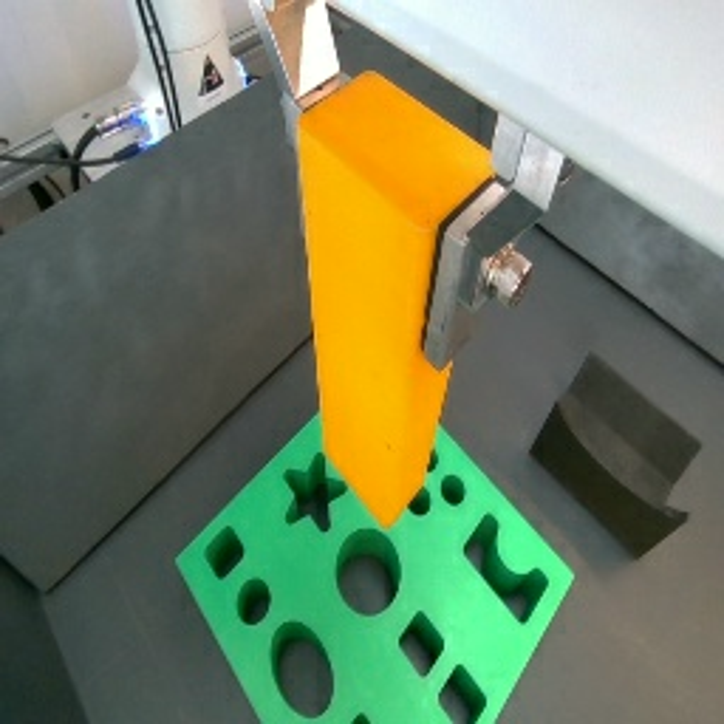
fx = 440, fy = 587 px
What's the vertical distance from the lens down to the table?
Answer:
40.8 centimetres
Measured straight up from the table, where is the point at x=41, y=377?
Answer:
9.9 centimetres
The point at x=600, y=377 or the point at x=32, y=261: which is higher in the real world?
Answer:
The point at x=32, y=261
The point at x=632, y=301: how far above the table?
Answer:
0.0 centimetres
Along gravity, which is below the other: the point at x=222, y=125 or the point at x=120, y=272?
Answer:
The point at x=120, y=272
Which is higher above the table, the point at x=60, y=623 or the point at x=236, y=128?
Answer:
The point at x=236, y=128
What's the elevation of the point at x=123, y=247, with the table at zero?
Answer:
12.9 centimetres
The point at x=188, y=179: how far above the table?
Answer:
14.4 centimetres
